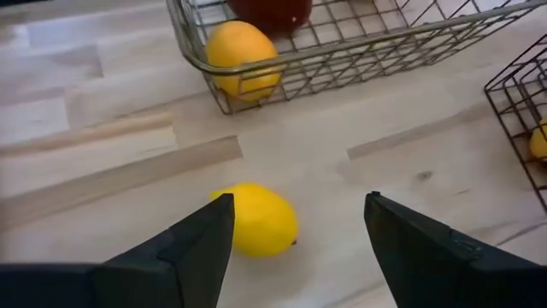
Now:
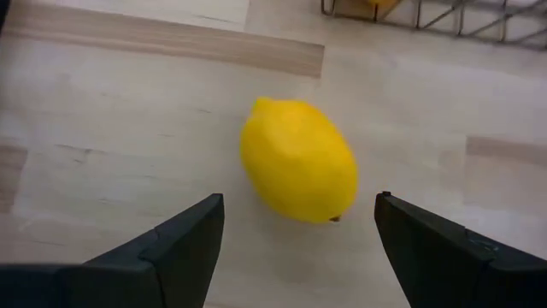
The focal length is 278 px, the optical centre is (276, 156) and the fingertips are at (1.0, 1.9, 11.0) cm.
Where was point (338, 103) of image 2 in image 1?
[261, 167]
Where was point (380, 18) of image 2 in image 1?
[264, 102]
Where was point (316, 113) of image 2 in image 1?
[251, 185]
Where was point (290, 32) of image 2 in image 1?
[209, 135]
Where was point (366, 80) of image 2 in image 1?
[272, 144]
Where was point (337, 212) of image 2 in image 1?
[293, 237]
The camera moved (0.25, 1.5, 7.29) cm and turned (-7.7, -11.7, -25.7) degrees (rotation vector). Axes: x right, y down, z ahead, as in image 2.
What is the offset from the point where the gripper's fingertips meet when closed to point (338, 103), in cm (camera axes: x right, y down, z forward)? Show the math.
In image 1: (261, 167)
Lens distortion: small
Corrected for the turn = (261, 167) rotated by (7.7, 11.7, 25.7) degrees = (321, 136)
Parallax in y = 136 − 103 = 33 px
Pixels from centre = 136 − 156 = -20 px
Depth = (focal length × move down − pixels from centre × move ahead) / parallax = (278 × 1.5 − (-20) × 7.29) / 33 = (417 − (-145.8)) / 33 = 562.8 / 33 = 17.1 cm
Right of the camera = (x − centre x) × depth / focal length = (338 − 276) × 17.1 / 278 = 3.8 cm
Down from the camera = (y − centre y) × depth / focal length = (103 − 156) × 17.1 / 278 = -3.3 cm
Offset = (right, down, depth) − fingertips = (3.8, -3.3, 17.1) − (1.0, 1.9, 11.0) = (2.8, -5.2, 6.1) cm
Would the fingertips close on that exact spot? no
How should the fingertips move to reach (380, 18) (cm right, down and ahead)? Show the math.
In image 1: (264, 102)
Lens distortion: small
Corrected for the turn = (264, 102) rotated by (7.7, 11.7, 25.7) degrees = (355, 75)
Parallax in y = 75 − 18 = 57 px
Pixels from centre = 75 − 156 = -81 px
Depth = (focal length × move down − pixels from centre × move ahead) / parallax = (278 × 1.5 − (-81) × 7.29) / 57 = (417 − (-590.49)) / 57 = 1007.49 / 57 = 17.7 cm
Right of the camera = (x − centre x) × depth / focal length = (380 − 276) × 17.7 / 278 = 6.6 cm
Down from the camera = (y − centre y) × depth / focal length = (18 − 156) × 17.7 / 278 = -8.8 cm
Offset = (right, down, depth) − fingertips = (6.6, -8.8, 17.7) − (1.0, 1.9, 11.0) = (5.6, -10.7, 6.7) cm
Would the fingertips close on that exact spot? no
